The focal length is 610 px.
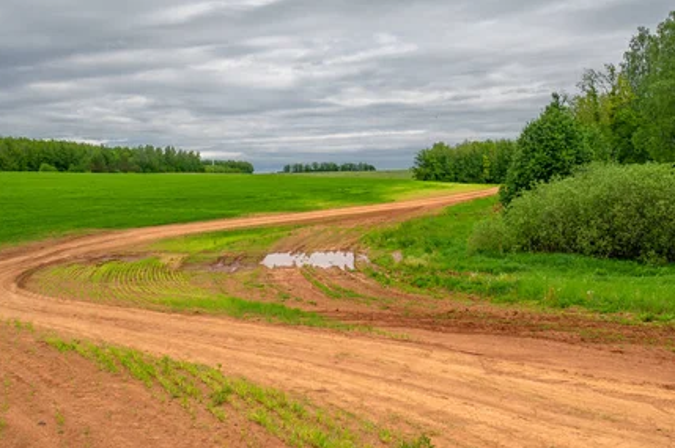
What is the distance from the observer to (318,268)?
24.5 m

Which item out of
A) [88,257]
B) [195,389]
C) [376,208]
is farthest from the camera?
[376,208]

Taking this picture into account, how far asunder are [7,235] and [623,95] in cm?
5750

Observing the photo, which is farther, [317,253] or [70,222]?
[70,222]

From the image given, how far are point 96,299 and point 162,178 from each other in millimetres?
64351

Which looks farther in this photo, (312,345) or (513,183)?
(513,183)

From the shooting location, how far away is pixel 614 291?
53.4 ft

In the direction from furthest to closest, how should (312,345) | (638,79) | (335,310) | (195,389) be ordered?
(638,79) > (335,310) > (312,345) > (195,389)

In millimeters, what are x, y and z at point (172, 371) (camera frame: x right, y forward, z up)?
(-2714, 10259, -2429)

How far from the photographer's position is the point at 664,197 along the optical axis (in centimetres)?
2167

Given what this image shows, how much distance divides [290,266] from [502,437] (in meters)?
18.1

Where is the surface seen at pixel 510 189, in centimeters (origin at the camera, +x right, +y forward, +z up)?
(884, 3075, 177)

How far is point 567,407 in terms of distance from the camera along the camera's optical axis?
28.0 ft

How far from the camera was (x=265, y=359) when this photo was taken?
11.3 m

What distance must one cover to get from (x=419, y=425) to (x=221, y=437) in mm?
2497

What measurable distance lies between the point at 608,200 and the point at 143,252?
21.0 m

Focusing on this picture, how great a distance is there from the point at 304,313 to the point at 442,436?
30.1ft

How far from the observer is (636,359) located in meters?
11.1

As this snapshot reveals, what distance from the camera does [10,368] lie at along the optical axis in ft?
34.6

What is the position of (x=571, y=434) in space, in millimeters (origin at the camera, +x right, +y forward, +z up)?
(2907, 7558, -2609)

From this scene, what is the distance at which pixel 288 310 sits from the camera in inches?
660

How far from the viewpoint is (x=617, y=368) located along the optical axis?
1047 centimetres

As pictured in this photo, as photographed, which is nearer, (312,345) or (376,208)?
(312,345)
